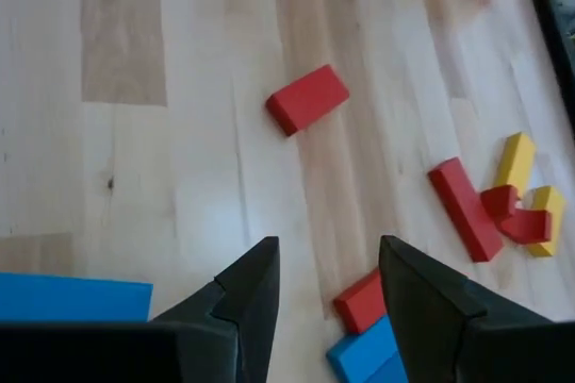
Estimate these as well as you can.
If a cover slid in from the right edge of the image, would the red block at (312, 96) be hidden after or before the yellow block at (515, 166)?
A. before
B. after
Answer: B
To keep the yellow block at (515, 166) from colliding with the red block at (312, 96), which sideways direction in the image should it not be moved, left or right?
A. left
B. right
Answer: A
